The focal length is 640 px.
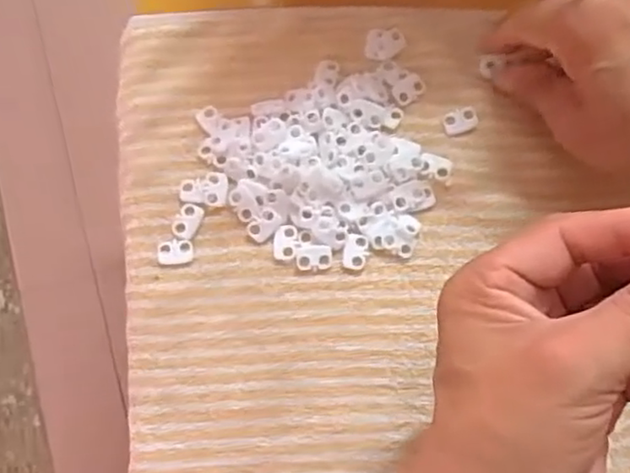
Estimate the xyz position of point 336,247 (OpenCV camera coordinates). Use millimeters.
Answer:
(11, 6, 327)

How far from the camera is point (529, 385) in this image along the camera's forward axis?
19.2cm

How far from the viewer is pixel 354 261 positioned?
0.33 metres

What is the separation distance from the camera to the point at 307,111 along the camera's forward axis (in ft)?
1.11

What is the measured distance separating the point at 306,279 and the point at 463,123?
0.391ft

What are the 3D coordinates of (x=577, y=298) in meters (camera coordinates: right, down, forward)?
(0.099, 0.023, 0.239)

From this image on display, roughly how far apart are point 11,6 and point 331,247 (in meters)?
0.84

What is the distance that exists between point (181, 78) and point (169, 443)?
0.627 feet

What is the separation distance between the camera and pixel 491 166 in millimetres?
338

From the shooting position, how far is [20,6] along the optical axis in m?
0.94

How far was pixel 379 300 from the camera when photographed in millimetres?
326

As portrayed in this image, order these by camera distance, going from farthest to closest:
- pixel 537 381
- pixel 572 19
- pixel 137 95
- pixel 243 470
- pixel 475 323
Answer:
pixel 137 95 > pixel 243 470 > pixel 572 19 > pixel 475 323 > pixel 537 381

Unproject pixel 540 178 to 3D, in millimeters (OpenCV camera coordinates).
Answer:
(117, -30, 331)

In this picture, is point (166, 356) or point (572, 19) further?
point (166, 356)

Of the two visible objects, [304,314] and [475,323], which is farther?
[304,314]

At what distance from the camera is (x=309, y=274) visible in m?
0.33

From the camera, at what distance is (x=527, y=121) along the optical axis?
33.6 cm

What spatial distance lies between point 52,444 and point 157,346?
1.865 feet

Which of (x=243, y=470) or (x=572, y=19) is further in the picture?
(x=243, y=470)

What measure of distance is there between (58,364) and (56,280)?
111mm

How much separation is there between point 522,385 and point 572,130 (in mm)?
149

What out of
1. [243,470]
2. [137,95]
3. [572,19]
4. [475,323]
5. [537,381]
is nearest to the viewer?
[537,381]

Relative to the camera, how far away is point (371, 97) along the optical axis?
1.115 ft
